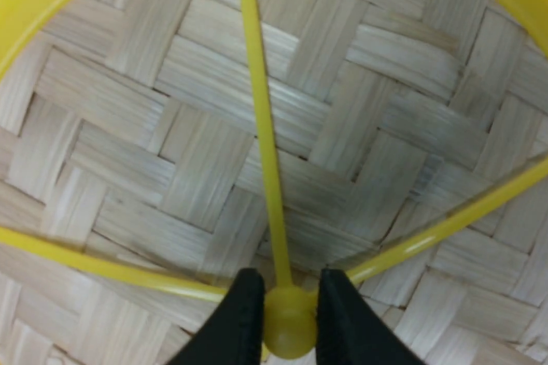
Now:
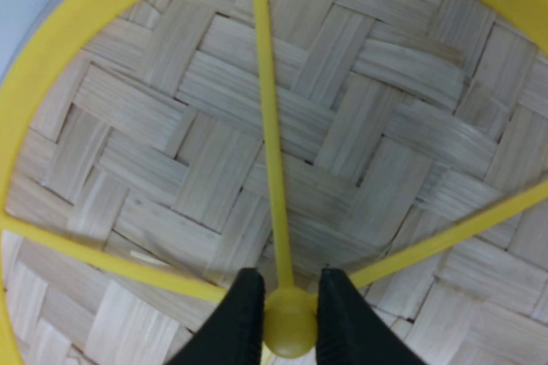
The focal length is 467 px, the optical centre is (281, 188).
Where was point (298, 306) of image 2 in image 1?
moved
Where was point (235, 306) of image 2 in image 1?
on the gripper
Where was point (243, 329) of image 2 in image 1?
on the gripper
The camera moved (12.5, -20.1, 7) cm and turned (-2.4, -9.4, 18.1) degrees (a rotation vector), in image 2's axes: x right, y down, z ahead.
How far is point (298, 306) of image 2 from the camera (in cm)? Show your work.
Match in image 1: it moved, so can't triangulate
Depth by eye: about 10.4 cm
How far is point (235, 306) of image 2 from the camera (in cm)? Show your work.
Match in image 1: it moves with the camera, so can't triangulate
Depth by eye: about 9.4 cm
